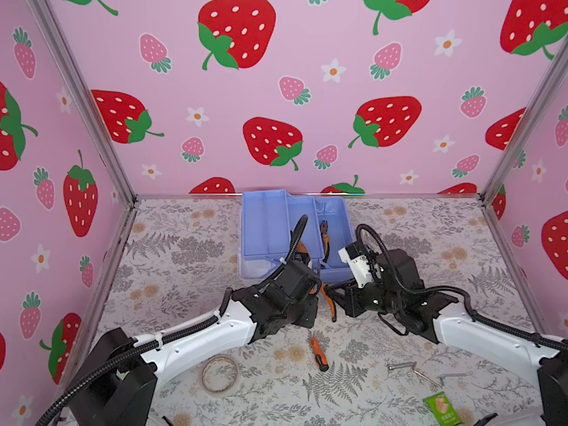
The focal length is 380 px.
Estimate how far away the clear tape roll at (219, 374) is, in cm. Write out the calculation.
Real size ≈ 8.2 cm
Endpoints: (206, 387), (232, 361)
Size in pixels = √((232 − 206)² + (387 − 361)²) = 37 px
Distance from the camera = focal length × real size / size in pixels = 380 × 8.2 / 37 = 84.2 cm
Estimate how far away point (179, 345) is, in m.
0.489
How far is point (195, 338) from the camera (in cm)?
50.8
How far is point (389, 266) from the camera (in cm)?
66.0
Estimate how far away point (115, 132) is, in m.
1.090
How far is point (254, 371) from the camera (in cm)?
88.4
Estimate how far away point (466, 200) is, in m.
1.243
